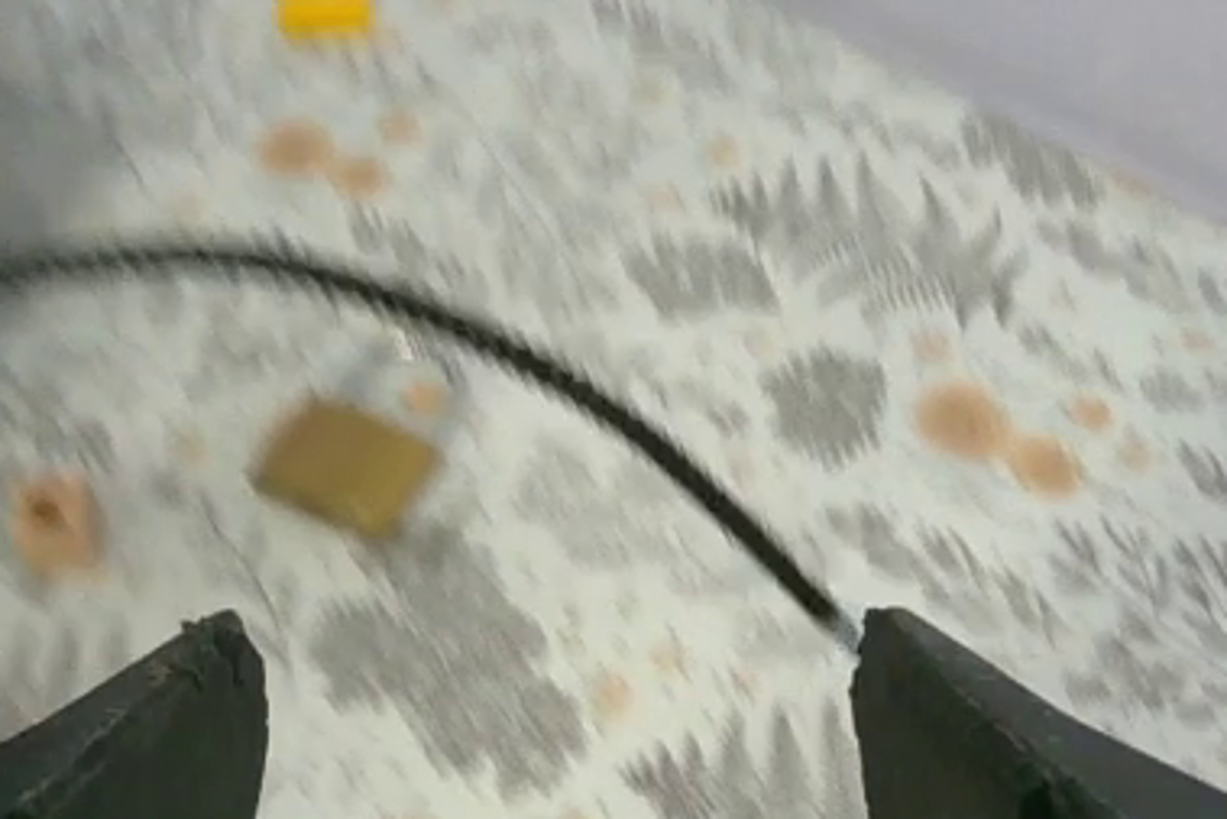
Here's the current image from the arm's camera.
[request] i wonder if the small wooden block seen at (x=344, y=471) is wider than 90 millimeters
True or false?
[reply] False
[request] Could you estimate how far the small wooden block seen at (x=344, y=471) is from the camera, in mm?
[reply] 592 millimeters
